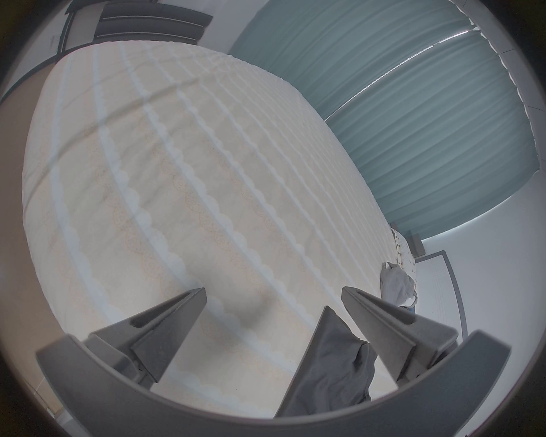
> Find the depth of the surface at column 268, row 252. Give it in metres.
I'd say 0.204 metres.
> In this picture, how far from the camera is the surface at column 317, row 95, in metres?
1.153 metres from the camera.
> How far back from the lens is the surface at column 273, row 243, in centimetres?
Roughly 21.6 centimetres from the viewpoint.
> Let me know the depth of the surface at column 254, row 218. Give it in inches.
It's roughly 8.3 inches from the lens.
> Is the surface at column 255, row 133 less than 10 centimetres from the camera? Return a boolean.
False
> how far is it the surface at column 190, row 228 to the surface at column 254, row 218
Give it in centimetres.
9.1 centimetres or so.
